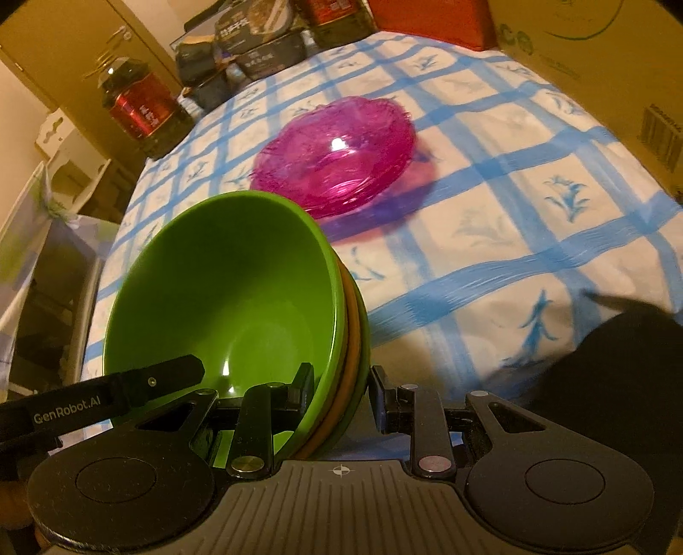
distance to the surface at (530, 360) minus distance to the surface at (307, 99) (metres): -0.295
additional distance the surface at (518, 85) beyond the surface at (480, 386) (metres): 0.112
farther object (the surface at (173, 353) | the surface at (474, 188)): surface at (474, 188)
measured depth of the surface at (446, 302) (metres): 0.234
